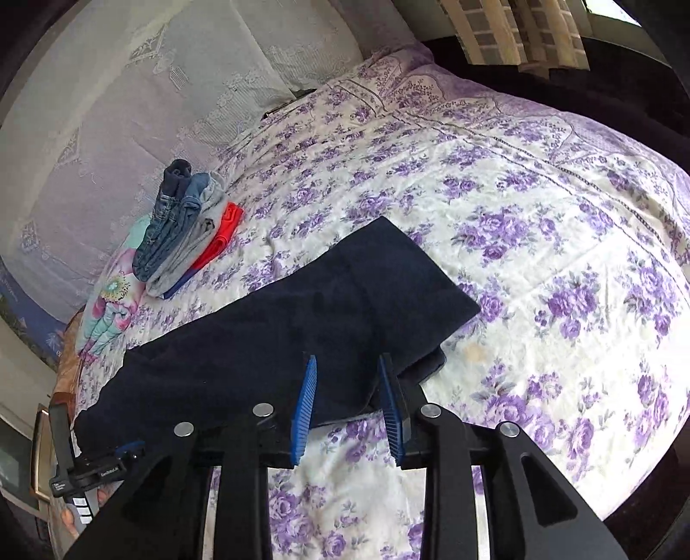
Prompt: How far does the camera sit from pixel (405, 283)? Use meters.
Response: 0.20

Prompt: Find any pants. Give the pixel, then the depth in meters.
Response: (301, 327), 0.23 m

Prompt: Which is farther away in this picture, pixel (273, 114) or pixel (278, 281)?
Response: pixel (273, 114)

